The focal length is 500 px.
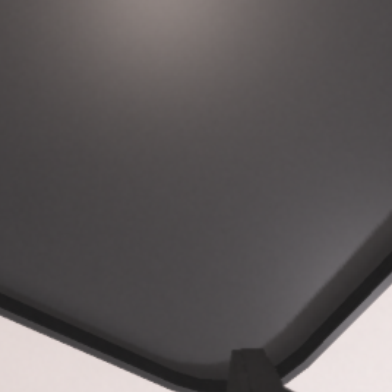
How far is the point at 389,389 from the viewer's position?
0.929 feet

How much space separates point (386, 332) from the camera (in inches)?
10.44

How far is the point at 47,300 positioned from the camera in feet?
0.784

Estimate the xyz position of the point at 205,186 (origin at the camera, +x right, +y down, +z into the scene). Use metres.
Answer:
(0.004, -0.004, 0.219)

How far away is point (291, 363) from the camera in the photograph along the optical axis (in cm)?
25.9

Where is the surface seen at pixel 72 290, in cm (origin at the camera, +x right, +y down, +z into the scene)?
(-6.0, 4.6, 23.7)

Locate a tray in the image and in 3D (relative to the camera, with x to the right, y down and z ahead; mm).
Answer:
(151, 128), at (-18, -28, 206)

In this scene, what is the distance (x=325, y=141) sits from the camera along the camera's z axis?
21.4 centimetres

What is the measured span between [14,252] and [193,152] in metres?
0.096

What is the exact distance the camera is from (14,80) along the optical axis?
0.193 m

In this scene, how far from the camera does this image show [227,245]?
0.232m

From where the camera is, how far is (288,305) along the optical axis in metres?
0.250
